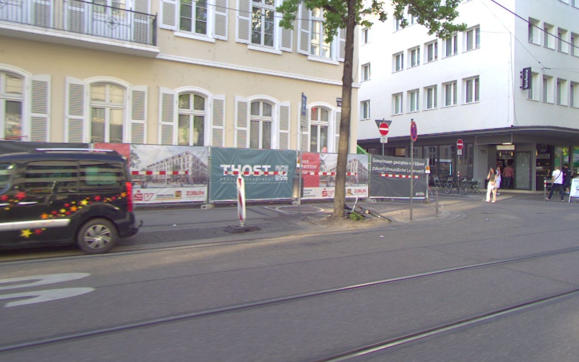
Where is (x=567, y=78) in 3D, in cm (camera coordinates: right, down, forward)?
(1873, -658, 2562)

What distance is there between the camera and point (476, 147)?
24.6 metres

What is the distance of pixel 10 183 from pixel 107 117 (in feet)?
20.5

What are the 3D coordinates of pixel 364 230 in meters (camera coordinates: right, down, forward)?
(1.80, 1.13, 9.32)

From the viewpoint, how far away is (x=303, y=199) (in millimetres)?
15448

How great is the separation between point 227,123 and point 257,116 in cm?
129

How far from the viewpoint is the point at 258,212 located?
1165cm

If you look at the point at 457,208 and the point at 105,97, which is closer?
the point at 105,97

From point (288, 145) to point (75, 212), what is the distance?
9.46m

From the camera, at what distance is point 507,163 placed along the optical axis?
29.3 m

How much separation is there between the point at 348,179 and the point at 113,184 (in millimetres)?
10634

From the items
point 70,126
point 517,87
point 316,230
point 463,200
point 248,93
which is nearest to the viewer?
point 316,230

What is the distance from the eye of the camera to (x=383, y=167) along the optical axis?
16920 mm

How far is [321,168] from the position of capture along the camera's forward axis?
15480mm

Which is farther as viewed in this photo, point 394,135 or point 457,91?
point 394,135

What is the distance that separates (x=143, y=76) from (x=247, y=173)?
461cm

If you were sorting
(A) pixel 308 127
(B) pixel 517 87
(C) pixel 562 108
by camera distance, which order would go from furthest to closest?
(C) pixel 562 108, (B) pixel 517 87, (A) pixel 308 127

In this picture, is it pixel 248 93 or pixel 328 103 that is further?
pixel 328 103

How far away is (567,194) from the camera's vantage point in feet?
70.2

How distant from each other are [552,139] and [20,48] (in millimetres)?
28451

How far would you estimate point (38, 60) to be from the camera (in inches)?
437

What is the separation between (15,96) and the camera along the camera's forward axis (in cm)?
1105

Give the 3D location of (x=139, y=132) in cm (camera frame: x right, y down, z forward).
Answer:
(-483, -151, 1250)
